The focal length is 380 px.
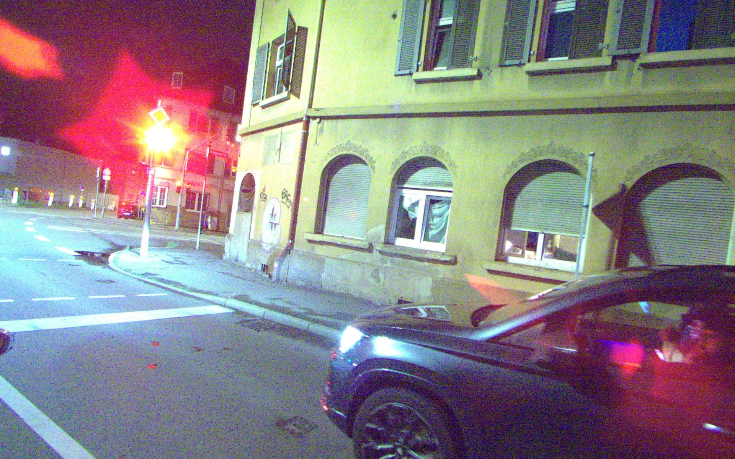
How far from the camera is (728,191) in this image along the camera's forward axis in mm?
5566

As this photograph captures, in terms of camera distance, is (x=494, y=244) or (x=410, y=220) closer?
(x=494, y=244)

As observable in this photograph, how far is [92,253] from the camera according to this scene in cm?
1086

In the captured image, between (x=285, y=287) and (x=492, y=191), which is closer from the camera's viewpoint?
(x=492, y=191)

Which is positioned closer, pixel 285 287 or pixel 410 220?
pixel 285 287

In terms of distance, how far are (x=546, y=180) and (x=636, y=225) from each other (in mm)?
1519

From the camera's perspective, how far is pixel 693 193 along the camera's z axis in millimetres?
5725

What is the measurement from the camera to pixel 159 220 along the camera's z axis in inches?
1172

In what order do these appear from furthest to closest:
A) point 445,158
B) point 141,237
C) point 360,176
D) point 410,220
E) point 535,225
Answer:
point 141,237 → point 410,220 → point 360,176 → point 445,158 → point 535,225

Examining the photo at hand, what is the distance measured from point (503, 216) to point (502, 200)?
304 mm

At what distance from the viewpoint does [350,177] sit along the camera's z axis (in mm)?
8518

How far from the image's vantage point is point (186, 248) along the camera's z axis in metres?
14.5

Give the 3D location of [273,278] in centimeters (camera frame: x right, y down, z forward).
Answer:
(-237, 92, 932)

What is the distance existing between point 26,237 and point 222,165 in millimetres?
20626

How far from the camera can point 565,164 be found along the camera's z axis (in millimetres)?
6465

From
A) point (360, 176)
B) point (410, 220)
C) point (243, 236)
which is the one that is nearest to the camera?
point (360, 176)

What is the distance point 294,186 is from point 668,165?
729 cm

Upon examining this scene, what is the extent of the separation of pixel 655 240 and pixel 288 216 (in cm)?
732

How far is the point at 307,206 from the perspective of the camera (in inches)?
346

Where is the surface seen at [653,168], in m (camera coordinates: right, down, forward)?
(4.36, -1.06, 5.79)

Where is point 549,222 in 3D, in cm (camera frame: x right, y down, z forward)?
(317, -30, 661)

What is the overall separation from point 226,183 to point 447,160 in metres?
28.7

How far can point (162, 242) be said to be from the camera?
54.5 feet
